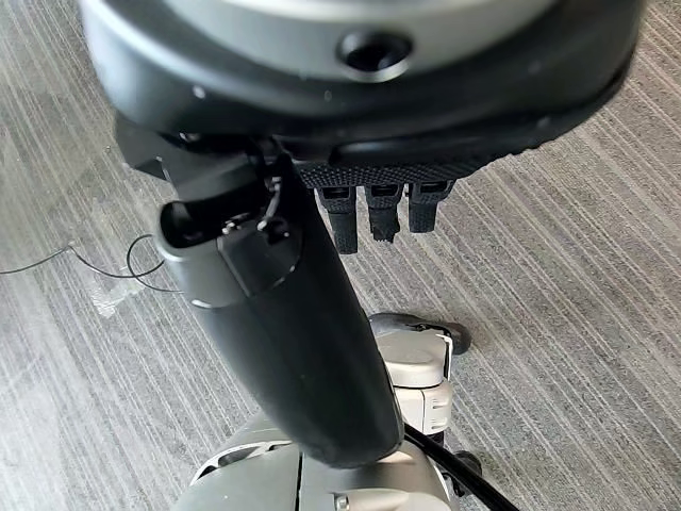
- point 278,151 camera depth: 0.064 meters.
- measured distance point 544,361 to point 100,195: 1.009 meters.
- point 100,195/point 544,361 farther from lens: Point 100,195.
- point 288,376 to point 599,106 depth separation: 0.021 meters.
